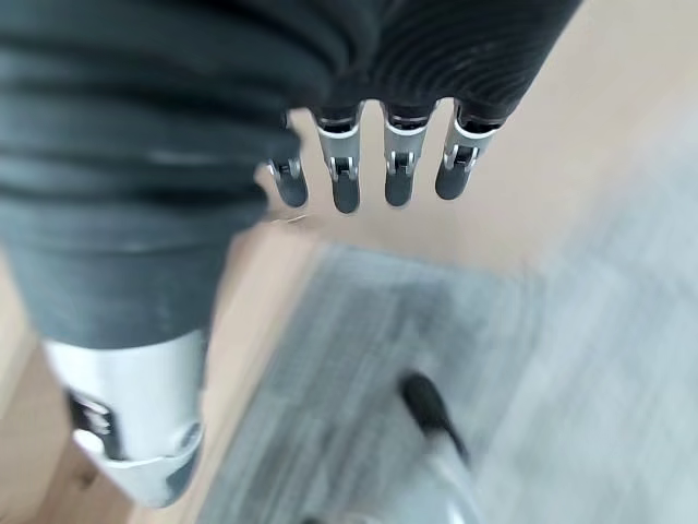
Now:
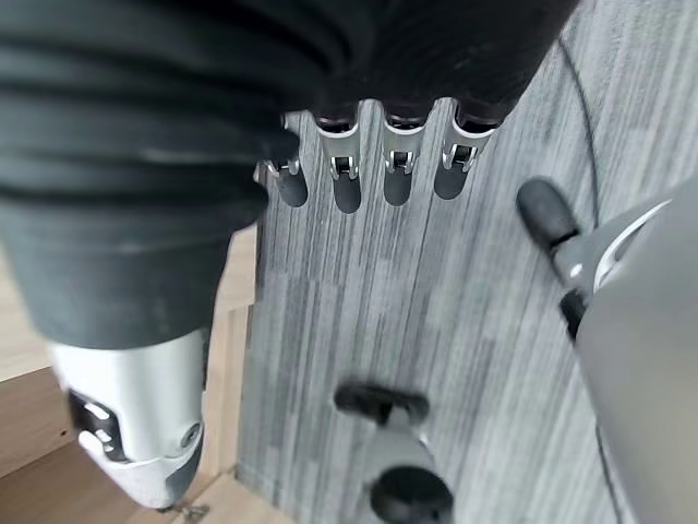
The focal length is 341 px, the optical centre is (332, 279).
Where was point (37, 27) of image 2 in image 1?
on the gripper
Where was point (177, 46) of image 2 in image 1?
on the gripper
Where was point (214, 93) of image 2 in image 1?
on the gripper
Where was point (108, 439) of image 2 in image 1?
on the gripper
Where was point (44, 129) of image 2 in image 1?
on the gripper
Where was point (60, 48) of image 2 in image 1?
on the gripper
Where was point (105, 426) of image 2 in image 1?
on the gripper
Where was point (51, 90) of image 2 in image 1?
on the gripper
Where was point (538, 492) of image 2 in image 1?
out of view
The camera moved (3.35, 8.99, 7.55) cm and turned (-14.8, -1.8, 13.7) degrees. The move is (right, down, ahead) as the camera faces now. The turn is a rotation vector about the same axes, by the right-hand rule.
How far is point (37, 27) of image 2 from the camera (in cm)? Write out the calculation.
Same point in image 1: it moves with the camera, so can't triangulate
Depth ≈ 3.7 cm
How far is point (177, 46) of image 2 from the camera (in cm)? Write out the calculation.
Same point in image 1: it moves with the camera, so can't triangulate
Depth ≈ 4.2 cm
